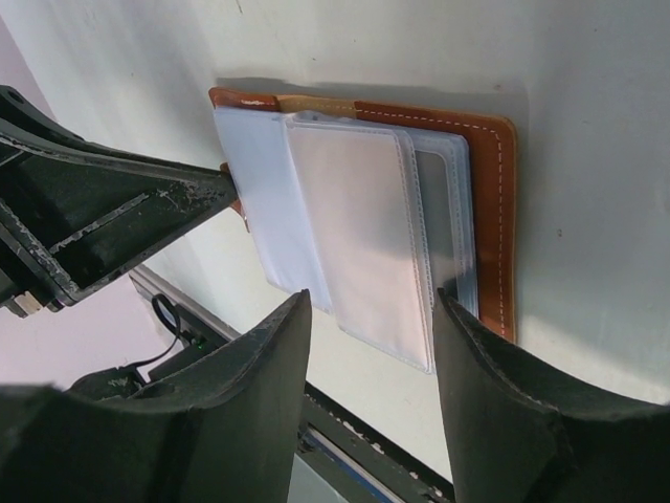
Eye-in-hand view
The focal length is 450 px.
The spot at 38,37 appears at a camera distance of 16.9 inches.
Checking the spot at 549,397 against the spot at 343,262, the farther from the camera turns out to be the spot at 343,262.
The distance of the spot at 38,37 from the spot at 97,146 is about 11.2 inches.
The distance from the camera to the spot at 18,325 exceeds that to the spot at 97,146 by 15.7 inches.
